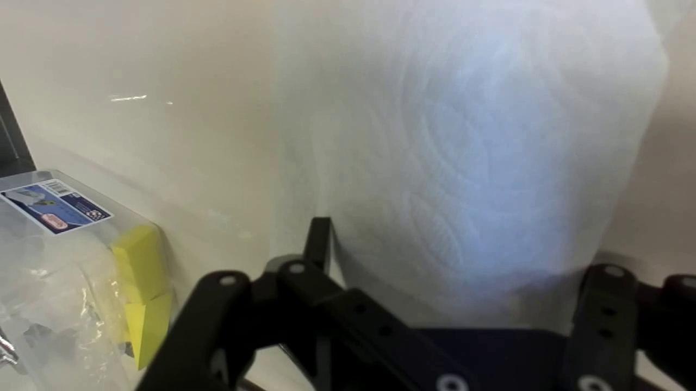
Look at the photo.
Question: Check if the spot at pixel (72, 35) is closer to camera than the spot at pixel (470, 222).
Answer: No.

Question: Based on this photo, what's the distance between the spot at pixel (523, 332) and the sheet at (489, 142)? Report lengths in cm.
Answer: 6.3 centimetres.

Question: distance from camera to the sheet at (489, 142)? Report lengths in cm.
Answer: 13.1 centimetres.

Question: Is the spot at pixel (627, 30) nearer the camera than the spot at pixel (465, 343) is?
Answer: No.

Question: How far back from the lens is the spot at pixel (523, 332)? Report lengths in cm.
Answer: 9.4 centimetres.

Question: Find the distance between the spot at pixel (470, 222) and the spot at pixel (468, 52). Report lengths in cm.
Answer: 5.7 centimetres.

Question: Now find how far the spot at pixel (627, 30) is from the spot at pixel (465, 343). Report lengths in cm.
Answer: 9.7 centimetres.

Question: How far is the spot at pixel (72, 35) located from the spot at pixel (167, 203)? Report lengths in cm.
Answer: 12.7 centimetres.

